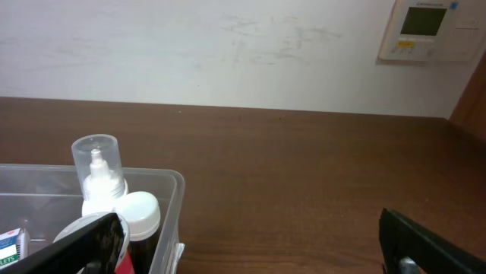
How far forward must the end effector still travel before its fingertips draw even with the translucent white bottle at (95, 148)?
=> 0.086 metres
tool tip to the container at (41, 195), distance please
=> 0.243 metres
Left or right: where is the translucent white bottle at (95, 148) relative to the jaws?
=> Left
